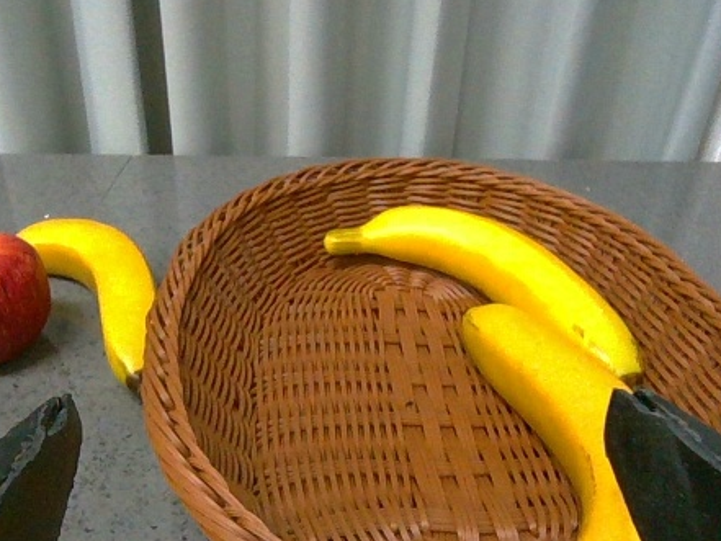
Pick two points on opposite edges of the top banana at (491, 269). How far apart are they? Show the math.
True span ≈ 15.9 cm
Edge pixels: (372, 219), (627, 328)
Span in pixels = √((627 − 372)² + (328 − 219)²) = 277 px
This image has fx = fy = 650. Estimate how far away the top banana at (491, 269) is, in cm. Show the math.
Depth = focal length × true span / span in pixels = 650 × 15.9 / 277 = 37.3 cm
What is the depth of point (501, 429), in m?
0.300
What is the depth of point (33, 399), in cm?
33.6
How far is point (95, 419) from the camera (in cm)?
32.2
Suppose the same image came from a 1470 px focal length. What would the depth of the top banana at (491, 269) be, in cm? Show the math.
Depth = focal length × true span / span in pixels = 1470 × 15.9 / 277 = 84.4 cm
